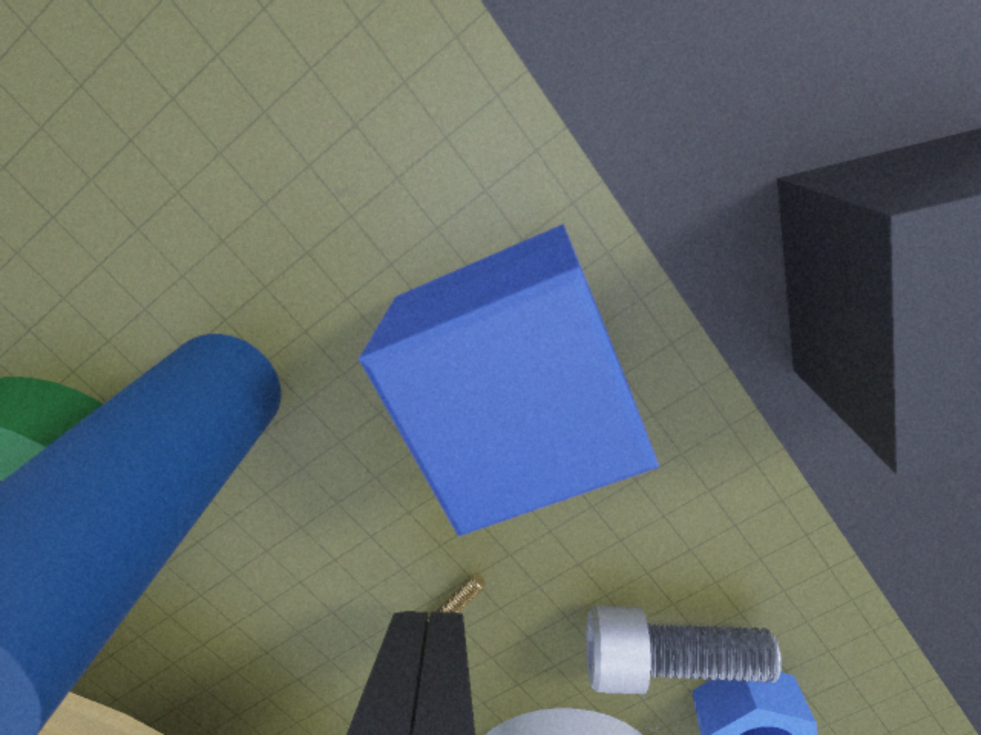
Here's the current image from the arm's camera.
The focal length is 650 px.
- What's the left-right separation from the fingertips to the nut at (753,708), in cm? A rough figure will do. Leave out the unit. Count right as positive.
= +8
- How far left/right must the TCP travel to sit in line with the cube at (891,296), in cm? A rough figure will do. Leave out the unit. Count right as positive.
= +7
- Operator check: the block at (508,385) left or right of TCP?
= right
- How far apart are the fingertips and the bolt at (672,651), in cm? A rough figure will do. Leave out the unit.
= 5
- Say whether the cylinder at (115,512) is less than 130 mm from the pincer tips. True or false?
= True.
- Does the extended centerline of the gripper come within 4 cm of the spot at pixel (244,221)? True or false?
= False.
